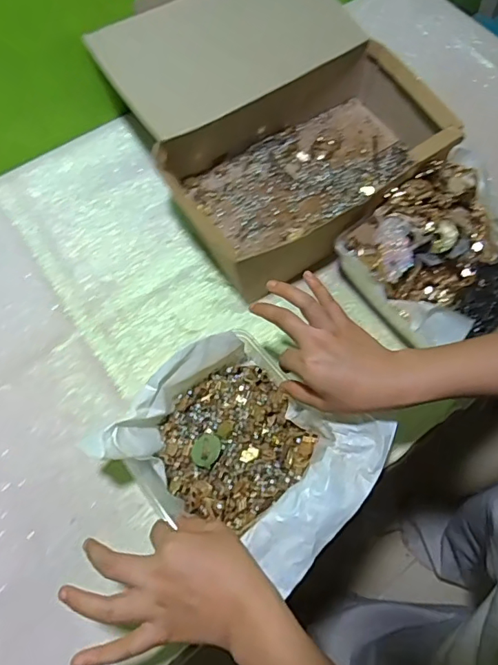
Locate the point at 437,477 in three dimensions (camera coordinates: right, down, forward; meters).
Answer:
(0.459, 0.344, 1.178)

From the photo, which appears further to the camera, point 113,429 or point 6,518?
point 6,518

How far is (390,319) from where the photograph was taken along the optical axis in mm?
556

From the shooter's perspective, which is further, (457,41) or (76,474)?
(457,41)

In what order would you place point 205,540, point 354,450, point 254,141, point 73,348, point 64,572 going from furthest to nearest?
1. point 254,141
2. point 73,348
3. point 64,572
4. point 354,450
5. point 205,540

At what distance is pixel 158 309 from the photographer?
59.8 cm

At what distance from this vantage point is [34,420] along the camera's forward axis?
568 mm

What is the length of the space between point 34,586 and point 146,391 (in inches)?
8.41

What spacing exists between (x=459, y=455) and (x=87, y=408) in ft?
3.061

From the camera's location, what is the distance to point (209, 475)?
18.97 inches

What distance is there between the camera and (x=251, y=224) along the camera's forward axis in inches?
24.42

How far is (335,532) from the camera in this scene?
43.4 cm

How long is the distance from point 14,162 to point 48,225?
0.115m

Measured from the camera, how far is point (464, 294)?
1.684 ft

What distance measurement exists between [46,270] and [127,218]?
116 millimetres

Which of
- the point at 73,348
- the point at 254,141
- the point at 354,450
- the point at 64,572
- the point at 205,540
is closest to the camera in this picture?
the point at 205,540

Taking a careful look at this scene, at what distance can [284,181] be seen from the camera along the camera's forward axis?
63.6 centimetres

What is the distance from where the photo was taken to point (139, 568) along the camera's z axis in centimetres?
40.3

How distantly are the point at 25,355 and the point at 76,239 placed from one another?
0.156m

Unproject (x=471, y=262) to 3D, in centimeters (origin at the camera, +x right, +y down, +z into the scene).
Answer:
(26.7, -8.4, 54.6)

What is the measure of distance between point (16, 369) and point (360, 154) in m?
0.504

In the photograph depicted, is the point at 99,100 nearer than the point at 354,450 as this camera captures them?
No

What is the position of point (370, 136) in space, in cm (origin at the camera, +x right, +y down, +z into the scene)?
(17.4, -28.2, 64.8)
